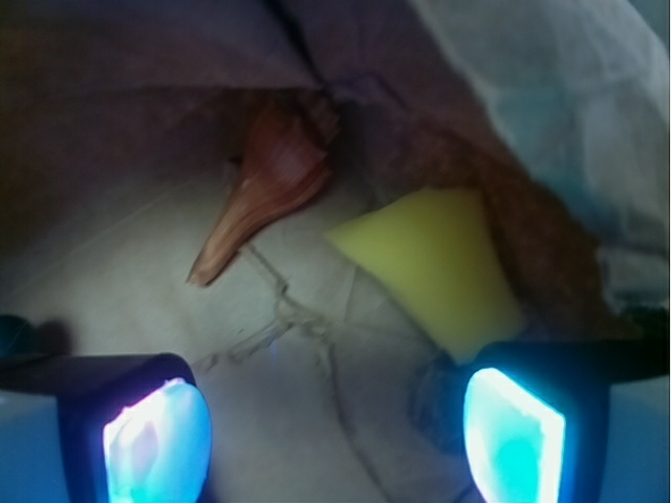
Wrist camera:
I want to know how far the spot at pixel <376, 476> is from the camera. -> Looks like 12.2cm.
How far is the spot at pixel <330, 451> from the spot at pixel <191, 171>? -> Roughly 11.8cm.
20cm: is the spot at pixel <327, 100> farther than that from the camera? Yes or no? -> No
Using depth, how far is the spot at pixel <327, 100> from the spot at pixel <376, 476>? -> 13.6cm
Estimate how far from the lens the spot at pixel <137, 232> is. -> 13.1cm.
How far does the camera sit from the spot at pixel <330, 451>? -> It's 12.3cm away.
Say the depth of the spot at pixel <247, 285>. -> Roughly 13.0cm.
